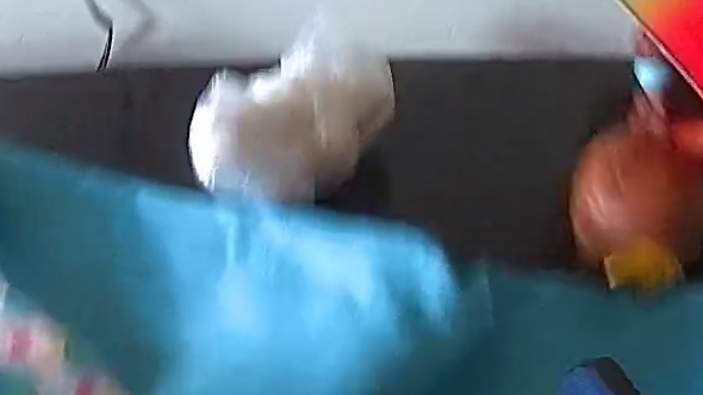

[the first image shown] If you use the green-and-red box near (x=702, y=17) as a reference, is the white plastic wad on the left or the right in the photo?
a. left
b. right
a
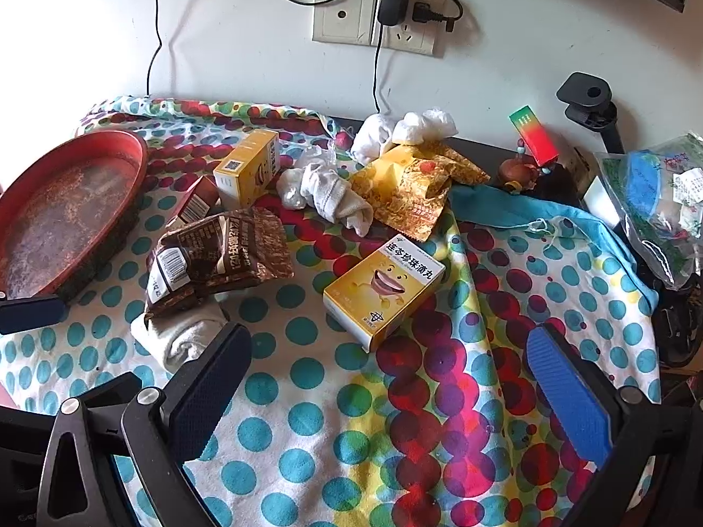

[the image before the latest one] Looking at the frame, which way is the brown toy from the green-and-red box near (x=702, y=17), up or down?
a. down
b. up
a
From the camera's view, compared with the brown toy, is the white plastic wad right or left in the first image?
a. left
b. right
a
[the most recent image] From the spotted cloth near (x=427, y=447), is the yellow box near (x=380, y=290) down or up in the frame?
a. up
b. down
a
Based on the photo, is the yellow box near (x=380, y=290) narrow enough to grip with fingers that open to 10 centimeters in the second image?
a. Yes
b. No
a
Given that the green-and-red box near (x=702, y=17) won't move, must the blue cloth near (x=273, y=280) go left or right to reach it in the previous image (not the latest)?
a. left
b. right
b
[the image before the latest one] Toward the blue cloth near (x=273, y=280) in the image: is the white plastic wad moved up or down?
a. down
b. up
a
